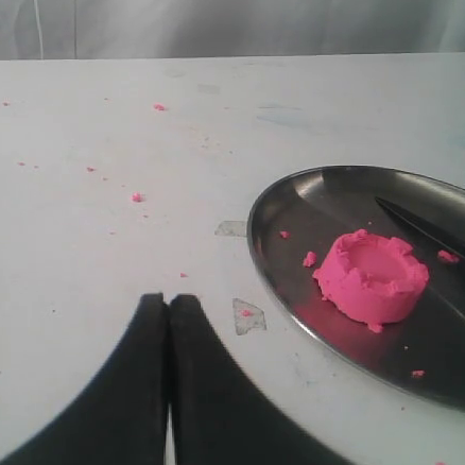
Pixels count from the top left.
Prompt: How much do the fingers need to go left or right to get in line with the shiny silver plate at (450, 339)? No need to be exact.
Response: 19 centimeters right.

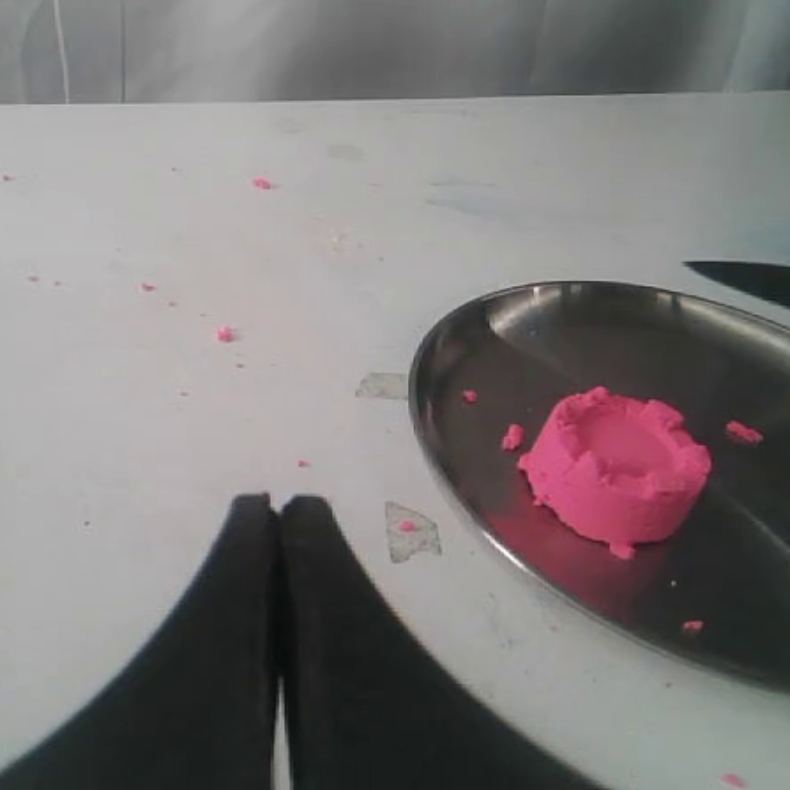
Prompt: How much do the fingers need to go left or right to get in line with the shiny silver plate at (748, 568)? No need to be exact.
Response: 19 centimeters right.

